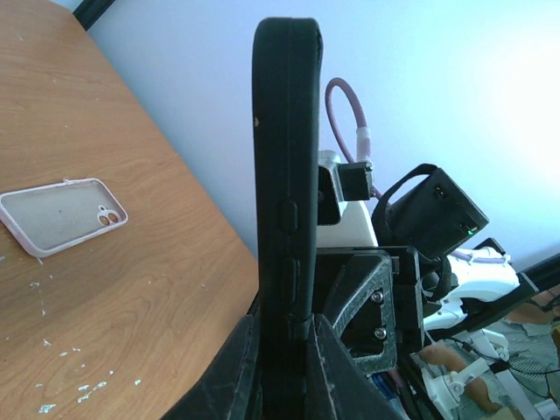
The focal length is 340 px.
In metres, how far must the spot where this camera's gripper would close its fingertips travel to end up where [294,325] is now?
0.02

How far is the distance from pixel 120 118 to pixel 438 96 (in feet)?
2.00

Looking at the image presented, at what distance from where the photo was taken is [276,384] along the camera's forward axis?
79 millimetres

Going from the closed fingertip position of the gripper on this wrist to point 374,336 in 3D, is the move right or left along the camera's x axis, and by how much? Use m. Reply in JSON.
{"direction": "right", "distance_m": 0.053}

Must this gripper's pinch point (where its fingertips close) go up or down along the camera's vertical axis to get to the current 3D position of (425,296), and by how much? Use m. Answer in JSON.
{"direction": "down", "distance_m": 0.042}

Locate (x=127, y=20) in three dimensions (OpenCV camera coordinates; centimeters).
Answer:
(-33.1, -42.1, 74.9)

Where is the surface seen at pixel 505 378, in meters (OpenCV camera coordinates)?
(0.474, 0.348, 0.704)

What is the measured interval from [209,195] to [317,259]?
0.61 meters

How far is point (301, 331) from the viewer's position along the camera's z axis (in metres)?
0.07

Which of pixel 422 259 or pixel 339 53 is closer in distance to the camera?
pixel 422 259

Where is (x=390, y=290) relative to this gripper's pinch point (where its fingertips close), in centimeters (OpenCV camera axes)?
(6.4, 1.1, 10.2)

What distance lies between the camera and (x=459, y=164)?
27.03 inches

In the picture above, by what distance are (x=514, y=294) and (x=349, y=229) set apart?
386mm

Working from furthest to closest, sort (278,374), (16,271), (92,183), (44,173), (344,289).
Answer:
1. (92,183)
2. (44,173)
3. (16,271)
4. (344,289)
5. (278,374)

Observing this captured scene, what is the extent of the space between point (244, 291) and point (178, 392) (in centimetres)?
26.8

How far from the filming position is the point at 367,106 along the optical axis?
694 millimetres

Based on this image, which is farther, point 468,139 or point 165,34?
point 165,34

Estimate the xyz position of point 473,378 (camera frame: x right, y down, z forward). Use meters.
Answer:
(0.435, 0.370, 0.749)

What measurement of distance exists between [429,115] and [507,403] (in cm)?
63.8

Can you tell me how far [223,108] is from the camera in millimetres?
748

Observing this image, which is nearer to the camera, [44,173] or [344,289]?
[344,289]

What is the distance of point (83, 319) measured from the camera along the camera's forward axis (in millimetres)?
347

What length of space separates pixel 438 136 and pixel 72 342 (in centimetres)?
68.8

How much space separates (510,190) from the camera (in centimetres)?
67.9

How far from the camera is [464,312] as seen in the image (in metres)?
0.49

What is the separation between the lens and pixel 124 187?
52.6 cm

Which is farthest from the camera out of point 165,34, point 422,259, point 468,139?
point 165,34
